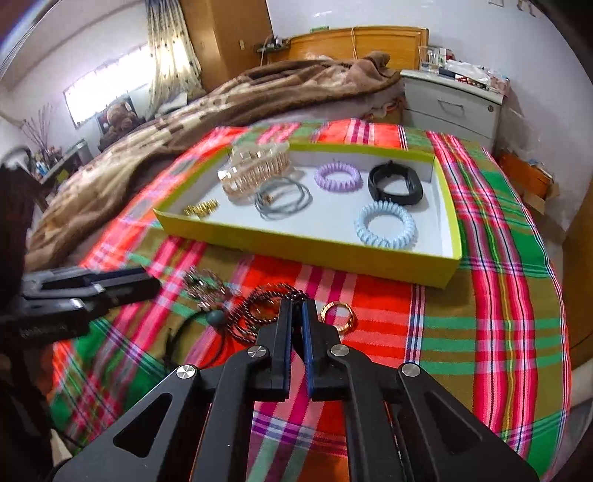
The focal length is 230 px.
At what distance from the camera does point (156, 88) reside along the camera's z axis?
158.9cm

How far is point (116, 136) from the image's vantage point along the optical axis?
55.89 inches

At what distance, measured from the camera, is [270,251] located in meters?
0.18

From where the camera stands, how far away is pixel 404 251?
0.12 meters

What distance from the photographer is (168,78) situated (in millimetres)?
1641

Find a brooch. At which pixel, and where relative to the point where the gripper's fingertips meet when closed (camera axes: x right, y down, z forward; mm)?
(206, 286), offset (-71, -8, 39)

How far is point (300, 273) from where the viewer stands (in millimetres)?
170

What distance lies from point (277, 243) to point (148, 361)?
138mm

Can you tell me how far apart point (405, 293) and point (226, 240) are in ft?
0.48

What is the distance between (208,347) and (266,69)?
1.54m

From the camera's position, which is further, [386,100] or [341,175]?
[386,100]

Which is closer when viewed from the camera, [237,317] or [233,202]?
[237,317]

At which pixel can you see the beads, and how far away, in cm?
[256,310], 15.1 cm

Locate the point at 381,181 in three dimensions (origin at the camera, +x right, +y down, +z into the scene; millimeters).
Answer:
(94, -73, 227)

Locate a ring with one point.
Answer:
(338, 315)

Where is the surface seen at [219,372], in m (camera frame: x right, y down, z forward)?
(-0.025, 0.042, 0.066)

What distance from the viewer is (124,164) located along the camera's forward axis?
1.961 feet

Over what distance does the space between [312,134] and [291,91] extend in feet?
1.30

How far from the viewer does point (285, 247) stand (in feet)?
0.54

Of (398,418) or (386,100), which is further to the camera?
(386,100)
